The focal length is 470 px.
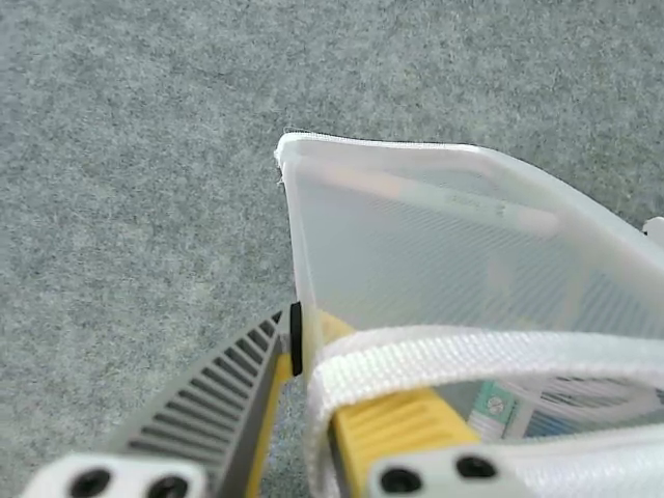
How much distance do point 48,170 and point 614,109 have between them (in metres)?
0.346

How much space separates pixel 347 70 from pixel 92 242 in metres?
0.177

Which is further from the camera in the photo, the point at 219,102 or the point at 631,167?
the point at 631,167

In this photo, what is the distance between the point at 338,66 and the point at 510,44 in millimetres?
111

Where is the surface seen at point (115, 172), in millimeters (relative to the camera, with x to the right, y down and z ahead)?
(-116, -41, 266)

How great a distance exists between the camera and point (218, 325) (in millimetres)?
269

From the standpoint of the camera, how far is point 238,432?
8.3 centimetres

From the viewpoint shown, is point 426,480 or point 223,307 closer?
point 426,480

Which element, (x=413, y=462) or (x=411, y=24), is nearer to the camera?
(x=413, y=462)

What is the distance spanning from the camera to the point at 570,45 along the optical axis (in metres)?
0.303

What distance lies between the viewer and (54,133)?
0.862 feet

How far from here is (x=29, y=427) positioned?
0.255 meters

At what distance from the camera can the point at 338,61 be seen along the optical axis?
284mm

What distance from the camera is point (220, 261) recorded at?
0.888 feet

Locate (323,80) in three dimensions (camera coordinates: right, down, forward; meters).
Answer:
(0.000, -0.098, 0.282)

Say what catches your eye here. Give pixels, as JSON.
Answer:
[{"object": "see-through pouch", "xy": [436, 259]}]

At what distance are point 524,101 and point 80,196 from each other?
271 mm

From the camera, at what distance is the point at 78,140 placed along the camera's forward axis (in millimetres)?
264
